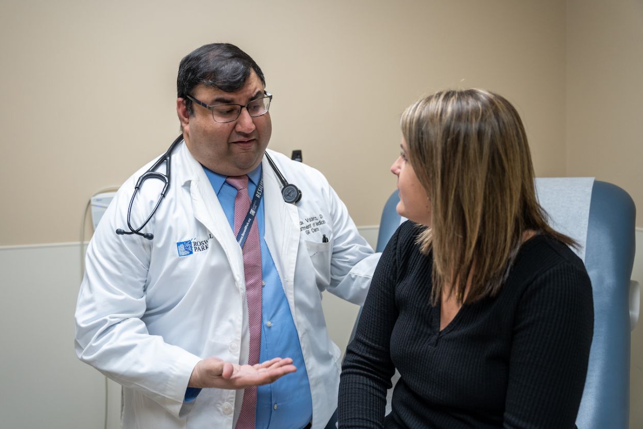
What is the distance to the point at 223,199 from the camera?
4.79 feet

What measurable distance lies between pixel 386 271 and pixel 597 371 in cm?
66

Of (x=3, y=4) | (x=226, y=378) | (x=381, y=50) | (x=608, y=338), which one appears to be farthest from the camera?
(x=381, y=50)

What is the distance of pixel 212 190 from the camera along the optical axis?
56.1 inches

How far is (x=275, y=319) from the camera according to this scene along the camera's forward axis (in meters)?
1.40

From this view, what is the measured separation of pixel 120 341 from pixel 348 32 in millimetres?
1575

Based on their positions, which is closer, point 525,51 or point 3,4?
point 3,4

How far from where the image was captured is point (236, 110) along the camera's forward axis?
1.36 metres

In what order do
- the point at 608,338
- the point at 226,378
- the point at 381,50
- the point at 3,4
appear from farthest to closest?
1. the point at 381,50
2. the point at 3,4
3. the point at 608,338
4. the point at 226,378

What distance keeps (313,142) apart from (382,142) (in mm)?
319

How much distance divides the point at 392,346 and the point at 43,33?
1710 mm

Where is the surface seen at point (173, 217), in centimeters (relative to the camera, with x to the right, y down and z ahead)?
(-38, 1, 136)

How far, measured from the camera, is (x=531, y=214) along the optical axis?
3.27 feet

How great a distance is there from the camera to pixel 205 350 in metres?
1.33

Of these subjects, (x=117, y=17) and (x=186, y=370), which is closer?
(x=186, y=370)

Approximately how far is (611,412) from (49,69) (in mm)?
2098

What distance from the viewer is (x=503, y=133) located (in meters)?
0.94

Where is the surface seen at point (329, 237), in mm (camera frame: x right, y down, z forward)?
(25, 68, 1572)

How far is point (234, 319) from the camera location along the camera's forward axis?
4.36ft

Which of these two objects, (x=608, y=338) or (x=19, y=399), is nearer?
(x=608, y=338)

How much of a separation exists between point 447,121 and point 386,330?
0.47 metres

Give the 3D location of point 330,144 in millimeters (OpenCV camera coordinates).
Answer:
(40, -302, 2268)

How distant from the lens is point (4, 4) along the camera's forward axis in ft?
6.17
